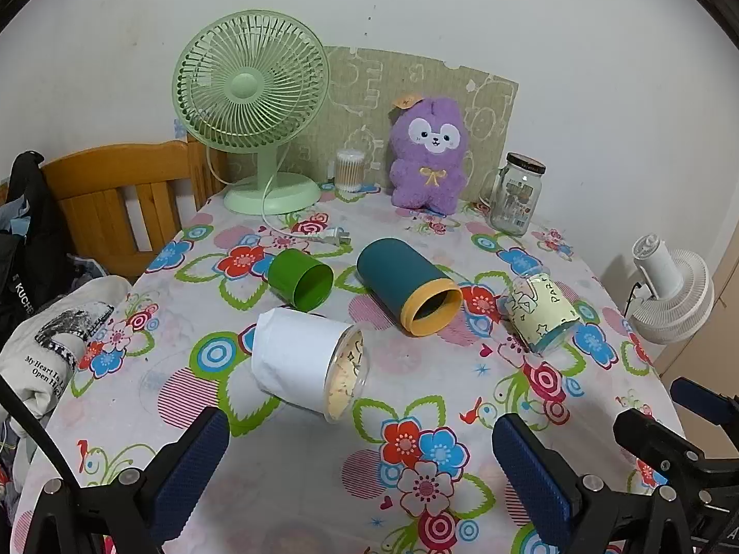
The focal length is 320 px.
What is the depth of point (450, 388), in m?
0.266
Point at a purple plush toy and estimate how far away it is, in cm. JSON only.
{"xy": [428, 137], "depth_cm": 46.9}
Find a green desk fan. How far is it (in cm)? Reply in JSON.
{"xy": [251, 79], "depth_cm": 29.4}
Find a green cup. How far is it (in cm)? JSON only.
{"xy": [294, 274], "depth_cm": 29.3}
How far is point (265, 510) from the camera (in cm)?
17.8
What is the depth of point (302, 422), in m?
0.232
